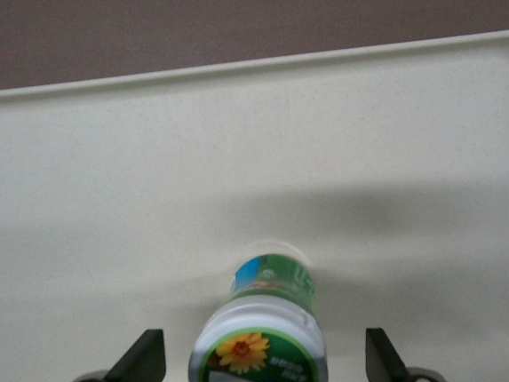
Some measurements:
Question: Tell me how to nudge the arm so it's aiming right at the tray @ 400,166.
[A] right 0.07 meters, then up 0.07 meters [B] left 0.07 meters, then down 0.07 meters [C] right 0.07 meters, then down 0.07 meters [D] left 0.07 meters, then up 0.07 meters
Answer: [A]

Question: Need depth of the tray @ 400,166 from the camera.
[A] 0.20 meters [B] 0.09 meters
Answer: [A]

